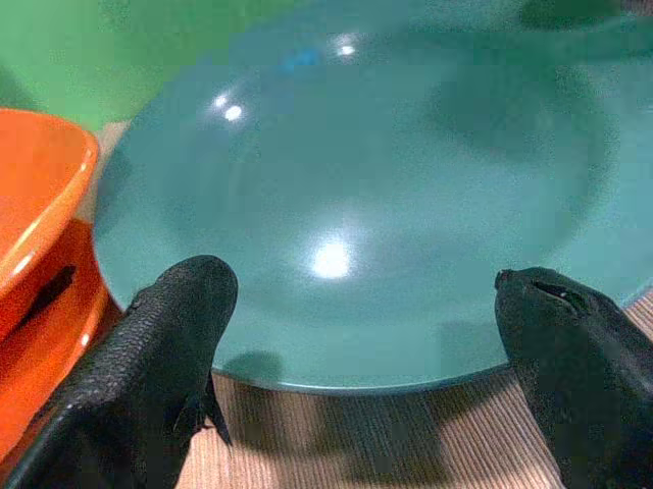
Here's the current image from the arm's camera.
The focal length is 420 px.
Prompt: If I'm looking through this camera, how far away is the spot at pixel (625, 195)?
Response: roughly 12.0 centimetres

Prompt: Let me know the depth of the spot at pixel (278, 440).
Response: roughly 12.8 centimetres

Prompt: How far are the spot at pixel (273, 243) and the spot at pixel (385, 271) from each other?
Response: roughly 4.7 centimetres

